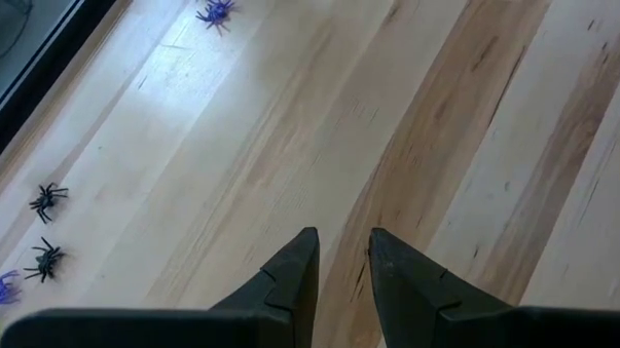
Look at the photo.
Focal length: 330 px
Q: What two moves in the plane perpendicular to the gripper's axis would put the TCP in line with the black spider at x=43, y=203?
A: 22.6 cm left, 4.6 cm down
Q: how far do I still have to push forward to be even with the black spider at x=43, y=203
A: 14.3 cm
